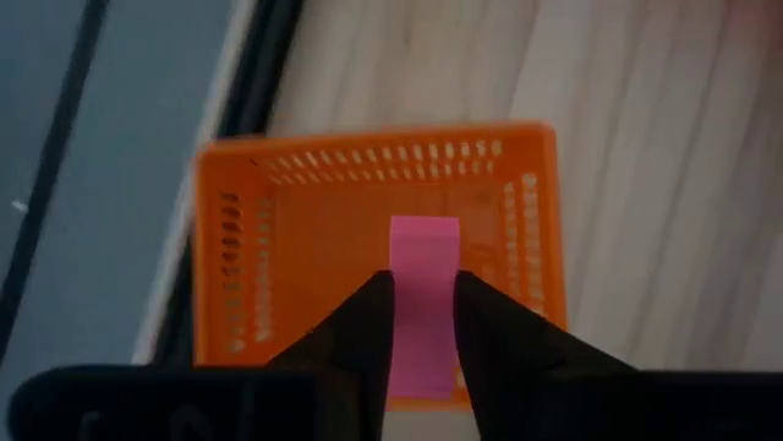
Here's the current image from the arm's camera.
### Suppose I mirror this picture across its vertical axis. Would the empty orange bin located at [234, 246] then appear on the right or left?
Right.

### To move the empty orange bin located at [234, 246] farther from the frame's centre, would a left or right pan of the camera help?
Right.

